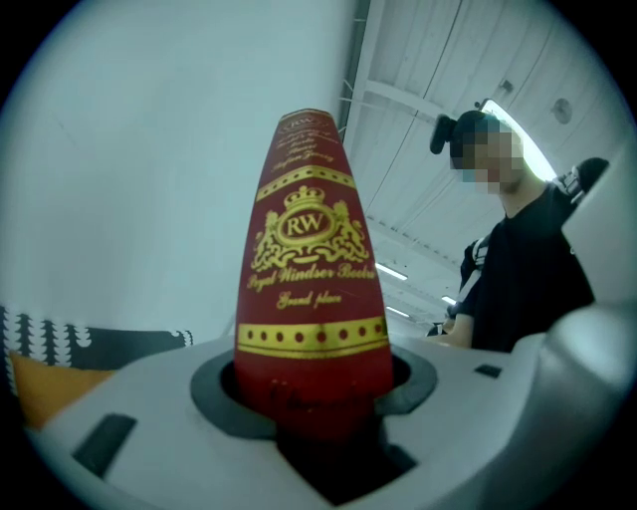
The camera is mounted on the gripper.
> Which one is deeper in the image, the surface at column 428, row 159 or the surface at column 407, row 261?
surface at column 407, row 261
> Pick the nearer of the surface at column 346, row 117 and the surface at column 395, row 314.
surface at column 346, row 117
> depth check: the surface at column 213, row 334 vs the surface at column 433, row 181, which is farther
surface at column 433, row 181
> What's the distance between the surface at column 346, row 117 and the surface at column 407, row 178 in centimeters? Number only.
99
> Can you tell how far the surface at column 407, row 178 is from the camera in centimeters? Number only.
154
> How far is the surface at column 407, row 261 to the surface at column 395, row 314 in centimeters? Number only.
284
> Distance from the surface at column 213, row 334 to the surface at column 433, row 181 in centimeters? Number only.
246
